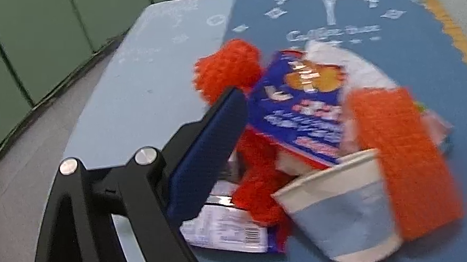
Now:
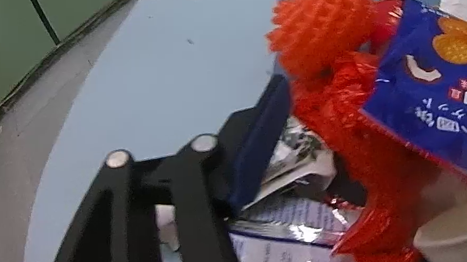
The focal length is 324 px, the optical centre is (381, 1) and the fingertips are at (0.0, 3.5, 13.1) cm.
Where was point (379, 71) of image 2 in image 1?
[249, 96]
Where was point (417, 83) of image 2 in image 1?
[271, 102]
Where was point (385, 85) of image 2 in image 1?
[251, 104]
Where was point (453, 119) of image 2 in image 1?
[292, 121]
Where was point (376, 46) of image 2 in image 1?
[256, 83]
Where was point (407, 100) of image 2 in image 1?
[263, 111]
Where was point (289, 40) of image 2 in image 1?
[203, 82]
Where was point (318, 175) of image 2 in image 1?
[226, 163]
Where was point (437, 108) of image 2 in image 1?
[282, 116]
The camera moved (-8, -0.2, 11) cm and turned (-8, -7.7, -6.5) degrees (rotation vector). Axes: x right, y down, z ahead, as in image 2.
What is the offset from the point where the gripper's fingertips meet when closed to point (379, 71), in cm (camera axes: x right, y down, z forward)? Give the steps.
Same point in image 1: (249, 96)
Lens distortion: too large to triangulate
Estimated depth ~ 15.7 cm
Right of the camera = (x - centre x) * depth / focal length = (379 - 381) * 15.7 / 324 = -0.1 cm
Down from the camera = (y - centre y) * depth / focal length = (71 - 1) * 15.7 / 324 = 3.4 cm
From the fingertips = (right, down, depth) - fingertips = (-0.1, 3.4, 15.7) - (0.0, 3.5, 13.1) = (-0.1, -0.1, 2.6) cm
Between the fingers? no
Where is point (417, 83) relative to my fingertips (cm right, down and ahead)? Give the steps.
Same point in image 1: (271, 102)
Lens distortion: too large to triangulate
Estimated depth ~ 15.8 cm
Right of the camera = (x - centre x) * depth / focal length = (417 - 381) * 15.8 / 324 = 1.8 cm
Down from the camera = (y - centre y) * depth / focal length = (83 - 1) * 15.8 / 324 = 4.0 cm
From the fingertips = (right, down, depth) - fingertips = (1.8, 4.0, 15.8) - (0.0, 3.5, 13.1) = (1.8, 0.5, 2.7) cm
Between the fingers? no
